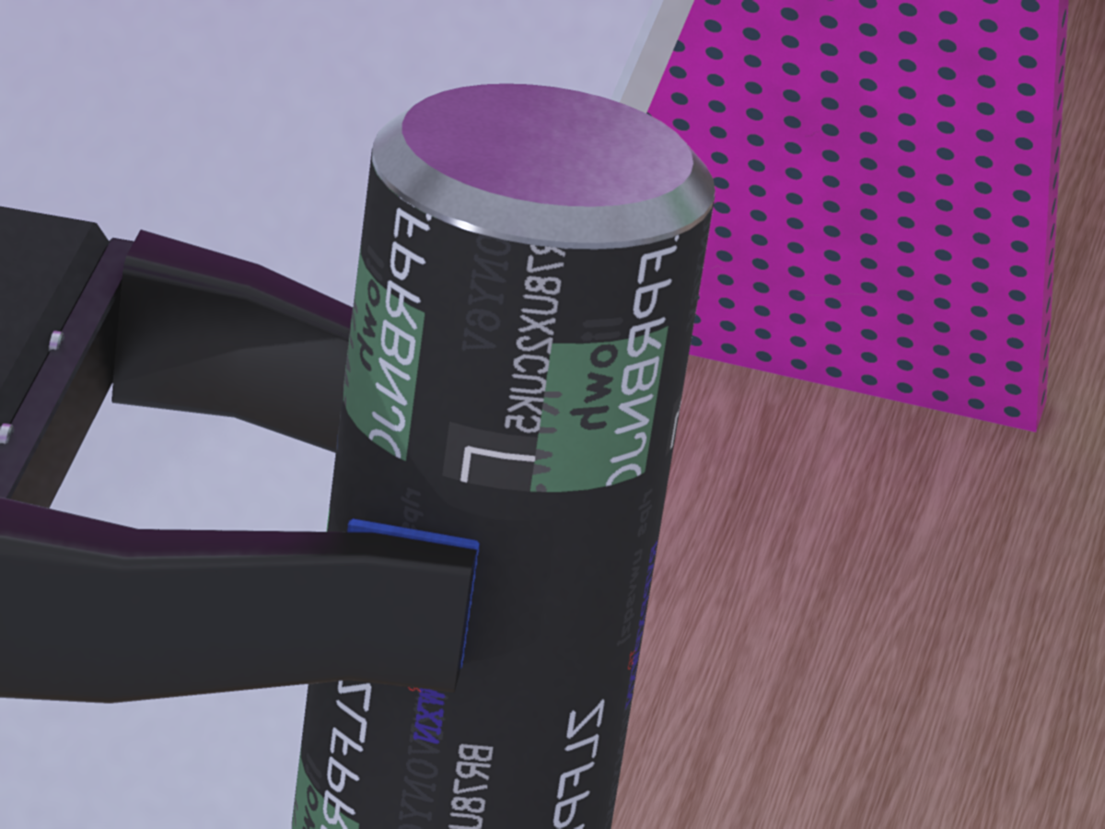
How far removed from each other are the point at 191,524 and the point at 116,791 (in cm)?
7.6

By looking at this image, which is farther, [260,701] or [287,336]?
[260,701]

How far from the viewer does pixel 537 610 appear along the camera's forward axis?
60.9 centimetres

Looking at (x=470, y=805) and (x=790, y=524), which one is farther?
(x=790, y=524)

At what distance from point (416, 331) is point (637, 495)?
4.6 cm

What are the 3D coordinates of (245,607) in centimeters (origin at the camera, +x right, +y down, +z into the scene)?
(-4.6, 2.9, 59.0)

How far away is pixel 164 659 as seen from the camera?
0.590m

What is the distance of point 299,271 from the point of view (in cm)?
99.2

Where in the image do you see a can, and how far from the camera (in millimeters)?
(512, 445), 594 millimeters

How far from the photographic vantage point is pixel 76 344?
0.645 metres

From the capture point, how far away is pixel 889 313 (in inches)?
73.46

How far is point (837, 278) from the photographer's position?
1858mm

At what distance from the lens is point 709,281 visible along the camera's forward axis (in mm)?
1892

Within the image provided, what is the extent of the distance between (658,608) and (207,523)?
0.920 metres

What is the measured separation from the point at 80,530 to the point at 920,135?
1204 millimetres

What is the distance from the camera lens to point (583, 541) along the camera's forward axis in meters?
0.605

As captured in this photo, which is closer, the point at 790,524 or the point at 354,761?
the point at 354,761

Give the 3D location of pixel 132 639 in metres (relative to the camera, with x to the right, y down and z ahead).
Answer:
(-0.063, 0.034, 0.586)
